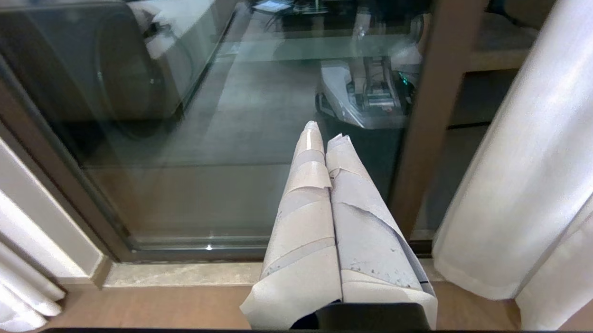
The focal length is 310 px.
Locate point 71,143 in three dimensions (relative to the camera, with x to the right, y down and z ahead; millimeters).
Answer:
(-574, -58, 787)

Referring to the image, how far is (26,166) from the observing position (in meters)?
0.80

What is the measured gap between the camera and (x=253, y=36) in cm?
60.9

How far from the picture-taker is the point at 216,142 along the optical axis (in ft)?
2.58

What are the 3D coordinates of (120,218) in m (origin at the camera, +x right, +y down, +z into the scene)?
(-0.573, 0.171, 1.001)

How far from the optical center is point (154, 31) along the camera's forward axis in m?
0.61

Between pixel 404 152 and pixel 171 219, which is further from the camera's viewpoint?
pixel 171 219

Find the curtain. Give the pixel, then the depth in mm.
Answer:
(511,175), 743 mm

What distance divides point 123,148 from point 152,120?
0.436 ft

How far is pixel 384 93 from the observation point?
67.6cm

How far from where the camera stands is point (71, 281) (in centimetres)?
101.5

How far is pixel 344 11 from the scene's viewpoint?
57.0cm

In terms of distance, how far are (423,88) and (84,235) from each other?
1088 mm

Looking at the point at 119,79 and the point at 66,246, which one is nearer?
the point at 119,79

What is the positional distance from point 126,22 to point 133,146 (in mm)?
314

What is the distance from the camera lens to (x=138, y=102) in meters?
0.71

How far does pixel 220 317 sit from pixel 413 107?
0.82 metres

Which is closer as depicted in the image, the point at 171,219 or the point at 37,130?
the point at 37,130
